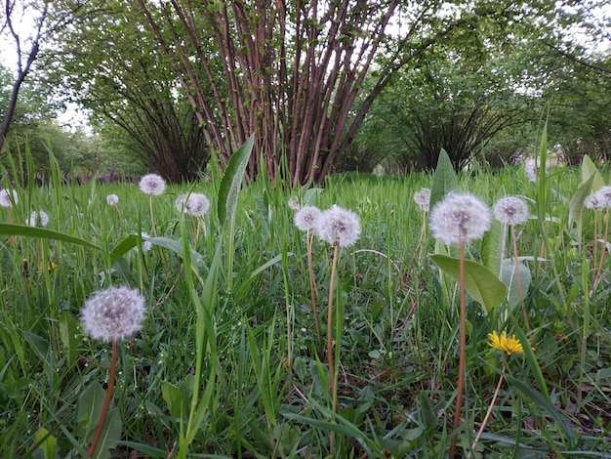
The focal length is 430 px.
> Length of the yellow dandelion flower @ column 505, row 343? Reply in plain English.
Around 3.3 centimeters, longest side.
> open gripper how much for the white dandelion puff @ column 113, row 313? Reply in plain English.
Somewhere near 4.8 centimeters.
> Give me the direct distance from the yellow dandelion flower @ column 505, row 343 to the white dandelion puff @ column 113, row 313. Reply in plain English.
~32.0 centimeters
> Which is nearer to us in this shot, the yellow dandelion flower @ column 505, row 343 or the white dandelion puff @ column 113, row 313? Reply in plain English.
The white dandelion puff is closer to the camera.
